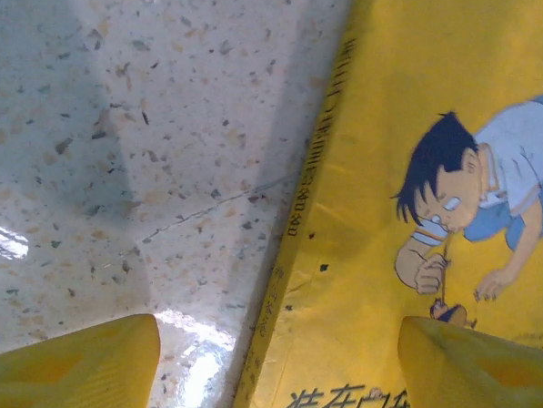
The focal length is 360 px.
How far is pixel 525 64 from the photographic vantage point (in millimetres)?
112

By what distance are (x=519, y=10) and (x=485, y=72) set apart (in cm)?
2.1

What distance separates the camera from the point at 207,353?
11.4cm

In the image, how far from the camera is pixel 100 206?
93mm

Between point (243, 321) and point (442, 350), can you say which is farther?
point (243, 321)

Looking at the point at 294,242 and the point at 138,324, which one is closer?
the point at 138,324

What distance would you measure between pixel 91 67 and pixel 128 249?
48 mm

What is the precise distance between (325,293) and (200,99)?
0.218 ft

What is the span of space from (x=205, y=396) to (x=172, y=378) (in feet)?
0.046

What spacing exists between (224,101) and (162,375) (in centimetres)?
8.5

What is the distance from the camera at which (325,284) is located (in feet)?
0.347

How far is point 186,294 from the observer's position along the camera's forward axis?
0.351ft

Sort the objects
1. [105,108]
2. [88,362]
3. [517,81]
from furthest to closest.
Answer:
1. [517,81]
2. [105,108]
3. [88,362]

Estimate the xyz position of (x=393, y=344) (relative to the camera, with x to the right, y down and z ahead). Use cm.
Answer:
(4.2, 4.8, 12.1)

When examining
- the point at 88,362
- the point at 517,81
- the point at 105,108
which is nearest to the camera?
the point at 88,362

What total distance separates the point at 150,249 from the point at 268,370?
0.051 meters

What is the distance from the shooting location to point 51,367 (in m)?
0.072

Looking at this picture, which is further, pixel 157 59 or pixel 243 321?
pixel 243 321

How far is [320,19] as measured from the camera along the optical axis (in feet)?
0.333

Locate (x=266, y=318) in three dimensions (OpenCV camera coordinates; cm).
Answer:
(-0.1, 3.5, 10.9)

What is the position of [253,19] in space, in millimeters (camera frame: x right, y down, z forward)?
(-5, -50, 95)

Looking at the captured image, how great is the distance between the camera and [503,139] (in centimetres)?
11.7

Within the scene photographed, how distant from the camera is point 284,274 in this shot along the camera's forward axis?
0.105 metres
